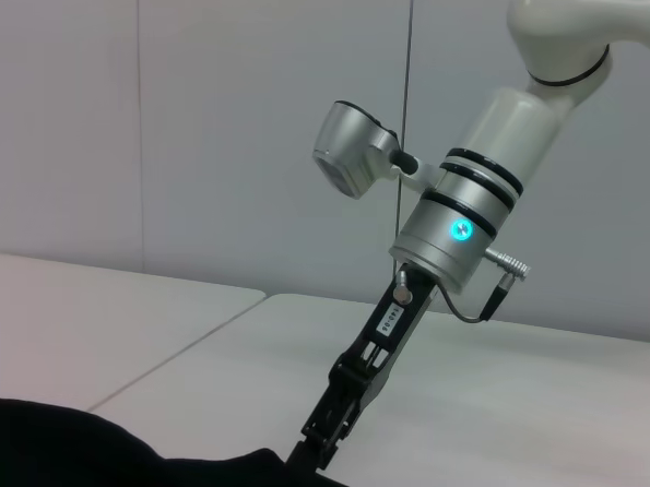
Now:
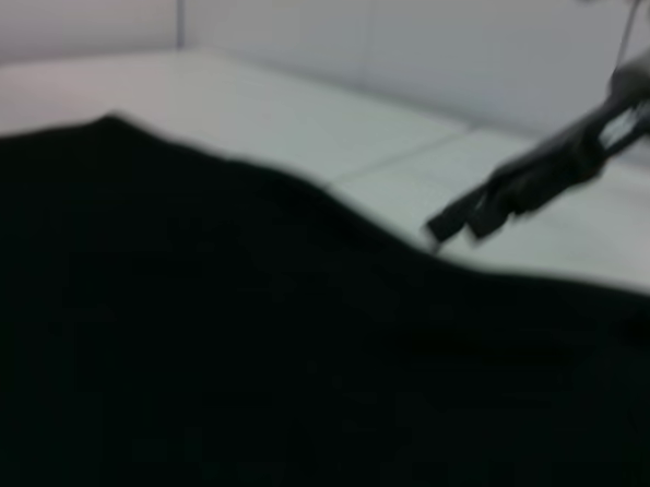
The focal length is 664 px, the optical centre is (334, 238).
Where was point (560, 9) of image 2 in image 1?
[324, 185]
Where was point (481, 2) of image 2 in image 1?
[245, 186]
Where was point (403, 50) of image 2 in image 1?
[173, 241]
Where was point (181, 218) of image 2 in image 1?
out of view
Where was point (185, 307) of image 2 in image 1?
out of view
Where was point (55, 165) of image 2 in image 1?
out of view
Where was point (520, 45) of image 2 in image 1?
[292, 223]
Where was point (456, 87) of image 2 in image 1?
[236, 273]
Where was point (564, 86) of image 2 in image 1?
[343, 259]
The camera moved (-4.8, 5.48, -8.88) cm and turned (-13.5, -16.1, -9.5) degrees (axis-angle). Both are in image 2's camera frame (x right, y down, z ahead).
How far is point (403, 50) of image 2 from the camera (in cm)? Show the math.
Same point in image 1: (173, 241)
Lens distortion: small
Without the rotation = (173, 241) rotated by (13.5, 16.1, 9.5) degrees = (376, 72)
Shift in x = 376 - 403 = -27 px
Pixels from centre = 376 - 334 = 42 px
Depth = (focal length * move right - pixels from centre * move ahead) / shift = (664 * (-4.8) - 42 * (-8.88)) / (-27) = (-3187.2 - (-372.96)) / (-27) = -2814.24 / (-27) = 104.2 cm
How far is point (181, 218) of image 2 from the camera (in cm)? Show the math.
Same point in image 1: out of view, so can't triangulate
Estimated depth ~ 54.5 cm
